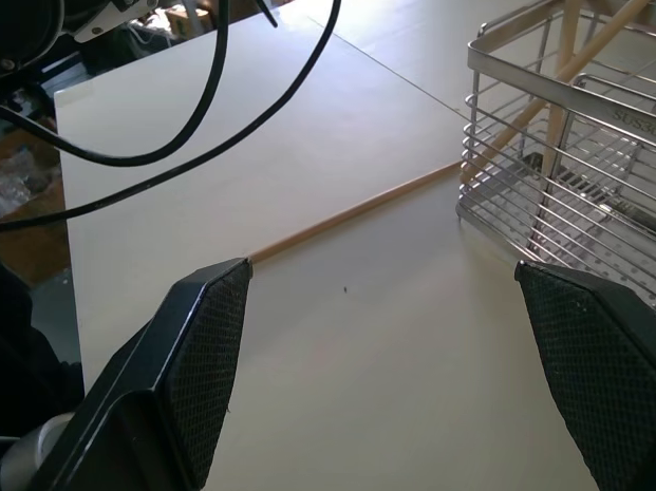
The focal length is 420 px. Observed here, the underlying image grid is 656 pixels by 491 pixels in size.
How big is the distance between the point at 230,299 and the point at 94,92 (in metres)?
0.663

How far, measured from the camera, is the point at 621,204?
298 millimetres

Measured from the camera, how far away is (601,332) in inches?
2.79

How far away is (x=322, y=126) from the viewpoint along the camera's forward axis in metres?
0.451

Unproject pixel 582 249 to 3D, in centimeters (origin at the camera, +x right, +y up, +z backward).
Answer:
(17.1, -0.3, -28.1)

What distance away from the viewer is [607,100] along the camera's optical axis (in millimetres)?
177

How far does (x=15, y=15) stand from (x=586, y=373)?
0.243 meters

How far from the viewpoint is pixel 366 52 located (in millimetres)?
550

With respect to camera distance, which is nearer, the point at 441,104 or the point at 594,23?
the point at 594,23

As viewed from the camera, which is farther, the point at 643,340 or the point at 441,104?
the point at 441,104

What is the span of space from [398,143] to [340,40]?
0.257m

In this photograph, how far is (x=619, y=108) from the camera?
0.175 meters

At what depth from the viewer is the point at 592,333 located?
0.241 feet

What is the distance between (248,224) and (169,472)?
1.029ft

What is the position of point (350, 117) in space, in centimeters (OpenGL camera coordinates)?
(2.4, 14.0, -45.5)

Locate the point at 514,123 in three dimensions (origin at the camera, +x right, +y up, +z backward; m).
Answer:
(0.117, 0.077, -0.260)

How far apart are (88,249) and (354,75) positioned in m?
0.359

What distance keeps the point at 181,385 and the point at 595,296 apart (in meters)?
0.071

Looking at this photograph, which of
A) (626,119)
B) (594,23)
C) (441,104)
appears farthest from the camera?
(441,104)

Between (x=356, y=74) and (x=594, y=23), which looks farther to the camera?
(x=356, y=74)

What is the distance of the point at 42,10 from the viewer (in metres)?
0.178

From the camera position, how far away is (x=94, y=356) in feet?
1.007

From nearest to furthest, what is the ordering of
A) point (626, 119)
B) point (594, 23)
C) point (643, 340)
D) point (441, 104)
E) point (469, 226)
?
point (643, 340) < point (626, 119) < point (594, 23) < point (469, 226) < point (441, 104)
